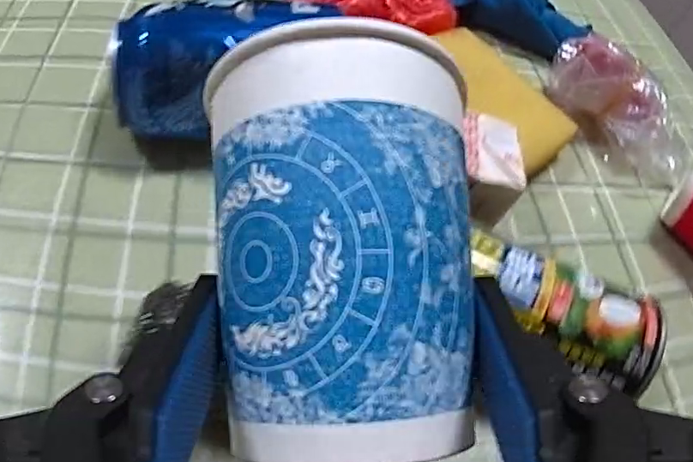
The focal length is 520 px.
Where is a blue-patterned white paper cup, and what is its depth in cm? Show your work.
Pixel: (337, 121)
Endpoints: (218, 248), (468, 239)
Size in pixels = sqrt((468 - 218)**2 + (248 - 239)**2) = 250 px
True size ~ 5.3 cm
Depth = focal length * true size / size in pixels = 520 * 5.3 / 250 = 11.0 cm
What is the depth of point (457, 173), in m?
0.11
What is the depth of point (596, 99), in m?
0.29
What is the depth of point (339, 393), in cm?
8.9
